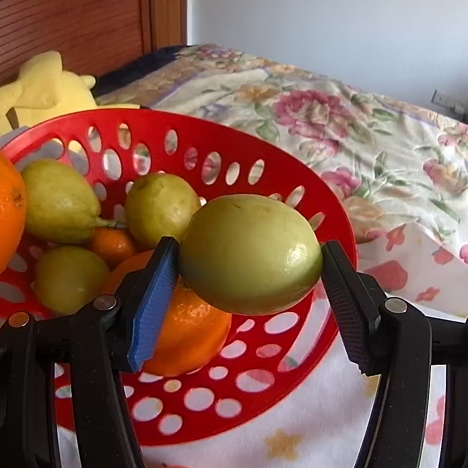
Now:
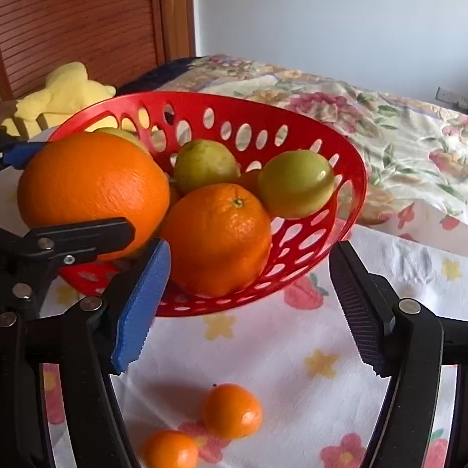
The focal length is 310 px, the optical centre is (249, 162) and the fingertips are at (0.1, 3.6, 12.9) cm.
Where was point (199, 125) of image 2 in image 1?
[160, 150]
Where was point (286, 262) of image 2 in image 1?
[248, 342]
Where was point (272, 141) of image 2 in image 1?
[245, 177]
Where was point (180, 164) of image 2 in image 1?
[130, 205]
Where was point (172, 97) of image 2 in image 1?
[129, 116]
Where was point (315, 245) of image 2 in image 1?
[282, 333]
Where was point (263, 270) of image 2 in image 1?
[221, 350]
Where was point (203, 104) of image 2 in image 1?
[165, 126]
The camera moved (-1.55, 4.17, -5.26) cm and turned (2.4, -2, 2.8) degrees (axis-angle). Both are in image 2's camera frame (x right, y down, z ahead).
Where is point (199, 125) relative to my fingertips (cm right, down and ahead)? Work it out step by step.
Match in image 1: (160, 150)
Lens distortion: small
Corrected for the turn = (160, 150) rotated by (-2.4, 2, -2.8) degrees = (171, 167)
Shift in y = 167 - 125 = 42 px
Pixels from centre = 167 - 162 = 5 px
Depth = (focal length * move down - pixels from centre * move ahead) / shift = (310 * 4.17 - 5 * (-5.26)) / 42 = (1292.7 - (-26.3)) / 42 = 1319 / 42 = 31.4 cm
Right of the camera = (x - centre x) * depth / focal length = (199 - 249) * 31.4 / 310 = -5.1 cm
Down from the camera = (y - centre y) * depth / focal length = (125 - 162) * 31.4 / 310 = -3.7 cm
Offset = (right, down, depth) - fingertips = (-5.1, -3.7, 31.4) - (0.1, 3.6, 12.9) = (-5.2, -7.3, 18.5) cm
Between the fingers? no
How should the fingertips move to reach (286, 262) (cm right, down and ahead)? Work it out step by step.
Match in image 1: (248, 342)
Lens distortion: too large to triangulate
Estimated depth ~ 20.4 cm
Right of the camera ~ 2.5 cm
Down from the camera ~ 6.9 cm
Offset = (right, down, depth) - fingertips = (2.5, 6.9, 20.4) - (0.1, 3.6, 12.9) = (2.4, 3.3, 7.5) cm
Between the fingers? no
